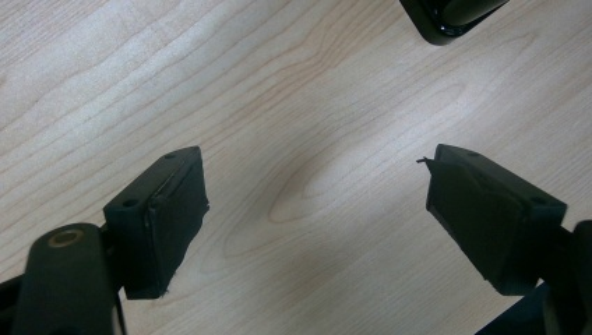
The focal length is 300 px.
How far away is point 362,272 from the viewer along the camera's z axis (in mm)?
166

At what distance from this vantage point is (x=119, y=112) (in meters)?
0.15

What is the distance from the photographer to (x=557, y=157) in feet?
0.56

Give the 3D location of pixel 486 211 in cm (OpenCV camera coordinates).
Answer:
(4.8, 1.1, 7.6)

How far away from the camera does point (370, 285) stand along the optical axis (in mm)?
167

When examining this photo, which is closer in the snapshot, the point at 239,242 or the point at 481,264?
the point at 481,264

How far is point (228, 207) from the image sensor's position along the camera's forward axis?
0.16m

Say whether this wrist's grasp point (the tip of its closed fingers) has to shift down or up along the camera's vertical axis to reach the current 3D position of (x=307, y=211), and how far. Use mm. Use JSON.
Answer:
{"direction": "down", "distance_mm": 28}

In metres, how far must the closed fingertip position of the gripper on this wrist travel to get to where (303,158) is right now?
0.05

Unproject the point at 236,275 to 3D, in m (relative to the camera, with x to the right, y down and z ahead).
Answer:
(-0.031, 0.057, 0.160)

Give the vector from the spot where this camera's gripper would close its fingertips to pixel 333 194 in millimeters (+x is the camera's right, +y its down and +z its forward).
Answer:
(15, 19, 52)

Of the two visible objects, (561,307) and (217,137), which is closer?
(561,307)

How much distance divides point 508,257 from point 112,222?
0.300 ft

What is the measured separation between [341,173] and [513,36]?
0.12 m

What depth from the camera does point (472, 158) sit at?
88 mm

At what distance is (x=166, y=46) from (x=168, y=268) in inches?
4.44

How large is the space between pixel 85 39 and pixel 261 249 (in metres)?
0.13

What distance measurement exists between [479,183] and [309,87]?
0.10 metres

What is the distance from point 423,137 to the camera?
6.36 inches

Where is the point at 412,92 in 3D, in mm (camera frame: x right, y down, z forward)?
(61, -39, 158)

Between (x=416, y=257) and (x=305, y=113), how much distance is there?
0.10 metres

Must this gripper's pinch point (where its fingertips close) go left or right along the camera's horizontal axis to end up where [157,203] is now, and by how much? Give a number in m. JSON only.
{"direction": "left", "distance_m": 0.037}

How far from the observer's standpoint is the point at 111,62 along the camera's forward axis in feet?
0.47

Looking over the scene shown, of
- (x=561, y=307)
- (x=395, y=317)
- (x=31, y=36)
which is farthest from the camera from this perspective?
(x=395, y=317)

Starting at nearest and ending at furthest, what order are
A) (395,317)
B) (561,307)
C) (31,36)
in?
(561,307) < (31,36) < (395,317)

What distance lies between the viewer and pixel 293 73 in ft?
0.50

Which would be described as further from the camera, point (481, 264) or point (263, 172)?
point (263, 172)
